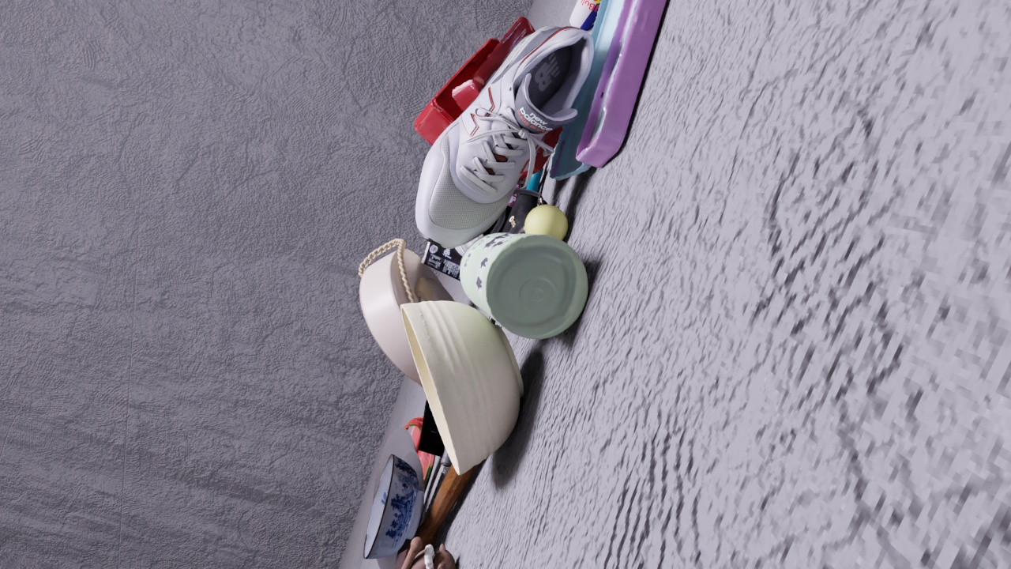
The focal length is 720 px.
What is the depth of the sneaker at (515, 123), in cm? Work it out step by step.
Opposite edges: (587, 30), (421, 234)
Real span across the view ≈ 23.4 cm
Span in pixels = √((587 − 421)² + (234 − 30)²) = 263 px
Distance from the camera = focal length × real span ÷ span in pixels = 720 × 23.4 ÷ 263 = 64.1 cm
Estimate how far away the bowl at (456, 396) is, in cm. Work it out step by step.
Opposite edges: (407, 303), (468, 470)
Real span across the view ≈ 15.2 cm
Span in pixels = √((468 − 407)² + (470 − 303)²) = 178 px
Distance from the camera = focal length × real span ÷ span in pixels = 720 × 15.2 ÷ 178 = 61.5 cm
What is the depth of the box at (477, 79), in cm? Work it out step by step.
Opposite edges: (534, 29), (534, 168)
Real span across the view ≈ 15.3 cm
Span in pixels = 168 − 29 = 139 px
Distance from the camera = focal length × real span ÷ span in pixels = 720 × 15.3 ÷ 139 = 79.3 cm
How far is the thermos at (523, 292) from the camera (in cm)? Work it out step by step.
Opposite edges: (460, 282), (588, 282)
Real span across the view ≈ 11.1 cm
Span in pixels = 588 − 460 = 128 px
Distance from the camera = focal length × real span ÷ span in pixels = 720 × 11.1 ÷ 128 = 62.4 cm
